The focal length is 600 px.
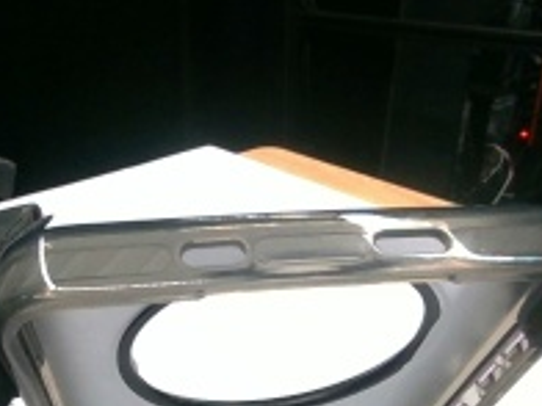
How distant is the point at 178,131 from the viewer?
145.7 cm

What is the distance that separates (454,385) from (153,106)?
1337 mm

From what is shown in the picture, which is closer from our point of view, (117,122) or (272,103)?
(117,122)

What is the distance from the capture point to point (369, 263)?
7.3 cm

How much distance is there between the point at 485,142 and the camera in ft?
6.729

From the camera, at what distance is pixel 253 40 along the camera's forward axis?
1.562 meters

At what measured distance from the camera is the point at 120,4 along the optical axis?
4.134 ft

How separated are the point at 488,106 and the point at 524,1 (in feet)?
1.218

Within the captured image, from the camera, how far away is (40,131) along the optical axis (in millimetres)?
1179

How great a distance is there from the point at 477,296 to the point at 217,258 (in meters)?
0.039

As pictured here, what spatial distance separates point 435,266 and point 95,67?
126.6 cm

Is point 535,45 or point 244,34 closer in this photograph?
point 535,45

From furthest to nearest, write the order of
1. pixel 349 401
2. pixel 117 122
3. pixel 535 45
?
pixel 117 122
pixel 535 45
pixel 349 401

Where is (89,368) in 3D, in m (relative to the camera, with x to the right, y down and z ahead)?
(-0.026, 0.024, 0.083)

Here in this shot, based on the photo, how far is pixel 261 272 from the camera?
71mm

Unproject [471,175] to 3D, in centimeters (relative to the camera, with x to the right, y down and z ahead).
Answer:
(66.6, -9.1, 204.9)

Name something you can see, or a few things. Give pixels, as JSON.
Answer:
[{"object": "round ring", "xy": [277, 346]}]

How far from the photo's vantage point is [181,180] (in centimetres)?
62.9
